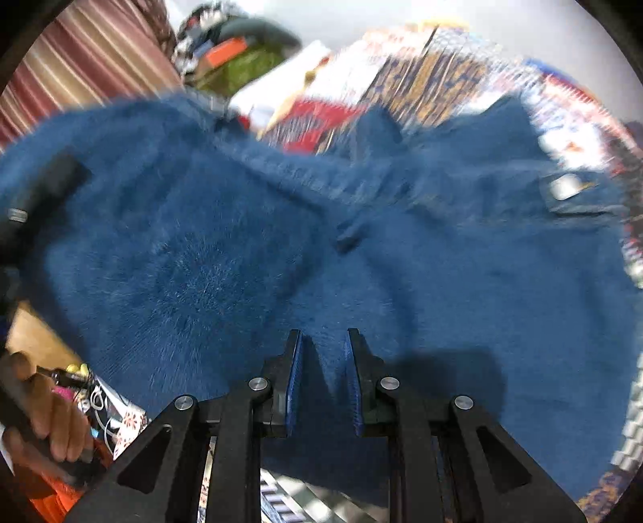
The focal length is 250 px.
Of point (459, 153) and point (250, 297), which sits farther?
point (459, 153)

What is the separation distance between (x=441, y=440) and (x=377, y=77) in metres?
0.48

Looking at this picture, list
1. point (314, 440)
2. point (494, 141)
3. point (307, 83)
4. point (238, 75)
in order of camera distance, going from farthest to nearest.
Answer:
point (238, 75)
point (307, 83)
point (494, 141)
point (314, 440)

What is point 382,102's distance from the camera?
0.31 metres

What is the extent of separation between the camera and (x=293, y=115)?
1.215ft

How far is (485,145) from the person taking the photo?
0.458 ft

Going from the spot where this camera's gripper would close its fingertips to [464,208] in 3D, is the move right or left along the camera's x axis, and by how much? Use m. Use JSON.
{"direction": "right", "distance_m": 0.088}

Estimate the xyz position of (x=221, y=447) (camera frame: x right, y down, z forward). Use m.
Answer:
(-0.026, 0.045, 0.047)

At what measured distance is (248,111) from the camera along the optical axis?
0.51 m

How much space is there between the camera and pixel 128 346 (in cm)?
9.3

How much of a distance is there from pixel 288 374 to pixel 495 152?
193 mm

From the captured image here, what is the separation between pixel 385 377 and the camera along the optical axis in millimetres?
78

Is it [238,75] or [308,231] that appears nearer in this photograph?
[308,231]

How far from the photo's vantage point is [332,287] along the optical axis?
0.13m

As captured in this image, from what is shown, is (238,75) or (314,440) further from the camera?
(238,75)

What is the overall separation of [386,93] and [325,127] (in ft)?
0.41

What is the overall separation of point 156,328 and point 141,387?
0.03 m

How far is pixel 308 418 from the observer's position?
0.11 meters

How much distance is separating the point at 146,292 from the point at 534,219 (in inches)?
9.02

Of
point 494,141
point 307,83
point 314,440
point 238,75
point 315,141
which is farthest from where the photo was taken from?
point 238,75

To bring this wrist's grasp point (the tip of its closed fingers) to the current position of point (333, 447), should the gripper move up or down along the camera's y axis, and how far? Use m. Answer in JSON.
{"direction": "down", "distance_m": 0.053}

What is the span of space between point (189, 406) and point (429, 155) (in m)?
0.21

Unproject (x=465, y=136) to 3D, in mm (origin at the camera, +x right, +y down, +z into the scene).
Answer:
(112, -107, 152)

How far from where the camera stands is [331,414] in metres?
0.11

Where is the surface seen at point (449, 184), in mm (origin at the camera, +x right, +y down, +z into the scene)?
(85, -59, 145)

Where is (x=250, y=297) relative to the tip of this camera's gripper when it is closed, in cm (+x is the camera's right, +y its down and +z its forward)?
(-4.1, -2.2, -0.1)

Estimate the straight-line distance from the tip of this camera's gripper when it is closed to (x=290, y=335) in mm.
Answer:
27
